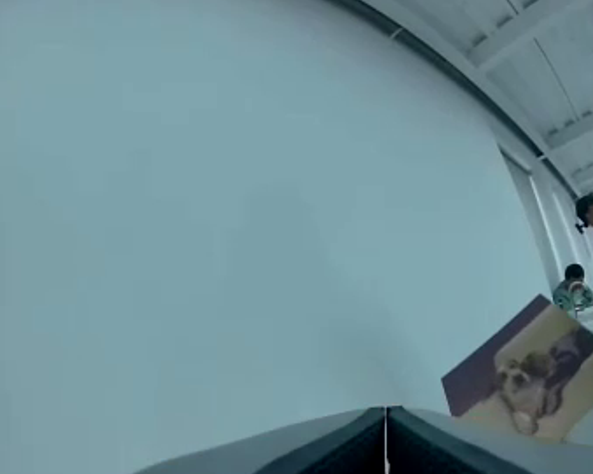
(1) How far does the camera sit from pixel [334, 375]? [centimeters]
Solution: 49.7
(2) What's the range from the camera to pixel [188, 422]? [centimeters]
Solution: 37.6
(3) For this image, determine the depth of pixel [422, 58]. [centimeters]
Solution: 151.6
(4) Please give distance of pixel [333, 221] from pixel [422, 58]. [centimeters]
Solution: 162.3
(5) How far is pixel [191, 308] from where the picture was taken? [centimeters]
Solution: 46.1
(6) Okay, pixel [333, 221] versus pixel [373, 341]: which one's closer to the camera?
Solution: pixel [373, 341]
